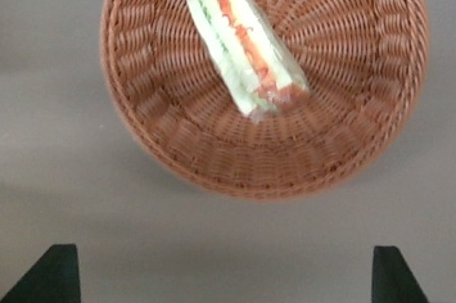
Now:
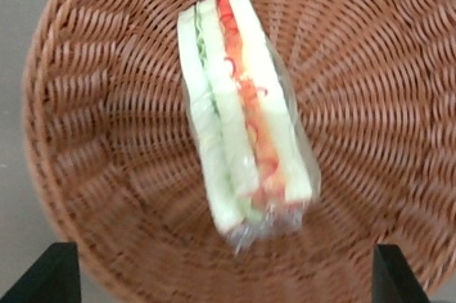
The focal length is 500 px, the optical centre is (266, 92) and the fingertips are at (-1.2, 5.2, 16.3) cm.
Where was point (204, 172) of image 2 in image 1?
[228, 87]
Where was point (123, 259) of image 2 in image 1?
[197, 161]
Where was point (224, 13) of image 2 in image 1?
out of view
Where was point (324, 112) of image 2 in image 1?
[299, 32]
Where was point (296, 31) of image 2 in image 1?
out of view
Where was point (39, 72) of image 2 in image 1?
[110, 57]
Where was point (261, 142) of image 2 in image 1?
[255, 59]
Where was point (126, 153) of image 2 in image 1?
[178, 95]
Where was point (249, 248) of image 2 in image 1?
[276, 135]
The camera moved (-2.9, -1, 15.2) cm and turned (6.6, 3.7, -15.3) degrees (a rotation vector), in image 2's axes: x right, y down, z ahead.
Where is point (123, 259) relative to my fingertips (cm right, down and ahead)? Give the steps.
In image 1: (197, 161)
Lens distortion: small
Without the rotation = (197, 161) rotated by (-6.6, -3.7, 15.3) degrees = (138, 195)
Shift in y = 195 − 259 = -64 px
Pixels from centre = 195 − 92 = 103 px
Depth = (focal length × move down − pixels from centre × move ahead) ÷ shift = (500 × (-1) − 103 × 15.2) ÷ (-64) = (-500 − 1565.6) ÷ (-64) = -2065.6 ÷ (-64) = 32.3 cm
Right of the camera = (x − centre x) × depth ÷ focal length = (123 − 266) × 32.3 ÷ 500 = -9.2 cm
Down from the camera = (y − centre y) × depth ÷ focal length = (259 − 92) × 32.3 ÷ 500 = 10.8 cm
From the fingertips = (right, down, depth) − fingertips = (-9.2, 10.8, 32.3) − (-1.2, 5.2, 16.3) = (-8.0, 5.6, 16.0) cm
Would closing now pinch that exact spot? no
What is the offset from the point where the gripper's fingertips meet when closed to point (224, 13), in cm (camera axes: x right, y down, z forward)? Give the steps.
In image 1: out of view, so can't triangulate
Estimated depth ≈ 27.7 cm
Right of the camera = (x − centre x) × depth ÷ focal length = (224 − 266) × 27.7 ÷ 500 = -2.3 cm
Down from the camera = (y − centre y) × depth ÷ focal length = (13 − 92) × 27.7 ÷ 500 = -4.4 cm
From the fingertips = (right, down, depth) − fingertips = (-2.3, -4.4, 27.7) − (-1.2, 5.2, 16.3) = (-1.1, -9.6, 11.4) cm
Would closing now pinch that exact spot? no
